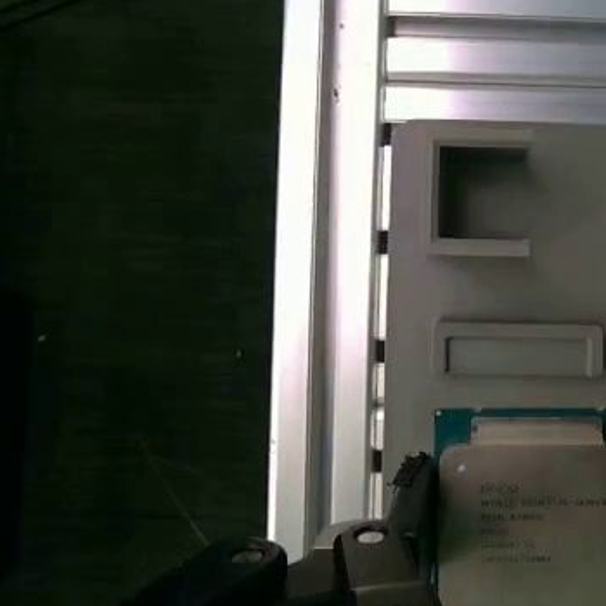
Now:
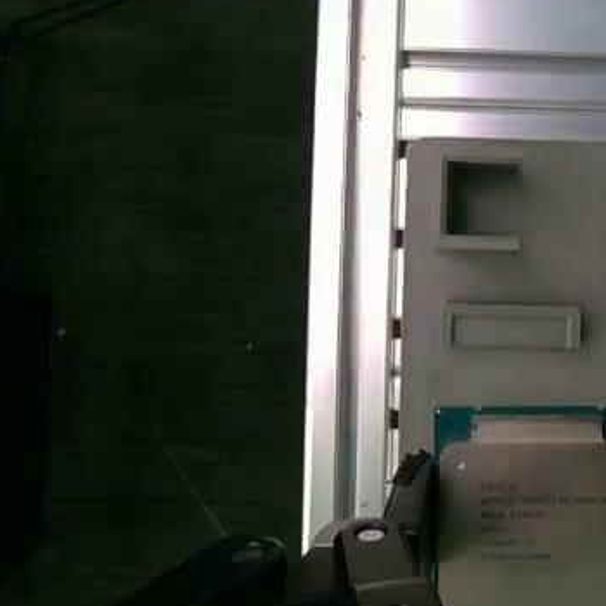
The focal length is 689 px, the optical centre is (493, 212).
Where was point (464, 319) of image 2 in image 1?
[461, 341]
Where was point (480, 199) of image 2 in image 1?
[481, 195]
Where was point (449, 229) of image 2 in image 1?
[442, 230]
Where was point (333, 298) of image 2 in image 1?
[302, 315]
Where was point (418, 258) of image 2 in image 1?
[404, 265]
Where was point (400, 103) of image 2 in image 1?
[384, 79]
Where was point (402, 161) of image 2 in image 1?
[386, 149]
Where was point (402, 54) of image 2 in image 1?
[387, 21]
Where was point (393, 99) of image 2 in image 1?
[376, 75]
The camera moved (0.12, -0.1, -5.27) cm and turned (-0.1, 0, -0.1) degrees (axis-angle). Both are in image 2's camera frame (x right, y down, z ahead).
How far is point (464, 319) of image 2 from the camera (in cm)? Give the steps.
Same point in image 1: (461, 341)
Lens distortion: small
Without the rotation = (461, 341) rotated by (0.1, 0, 0.1) degrees = (461, 340)
Parallax in y = 340 - 319 = 21 px
Pixels from centre = 340 - 212 = 128 px
Depth = (focal length · move down - pixels from centre · move ahead) / parallax = (689 · (-0.1) - 128 · (-5.27)) / 21 = (-68.9 - (-674.56)) / 21 = 605.66 / 21 = 28.8 cm
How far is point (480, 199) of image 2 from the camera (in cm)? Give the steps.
Same point in image 1: (481, 195)
Lens distortion: small
Without the rotation = (481, 195) rotated by (0.1, 0, 0.1) degrees = (481, 194)
Parallax in y = 194 - 199 = -5 px, too small to triangulate
Depth ≈ 30.0 cm
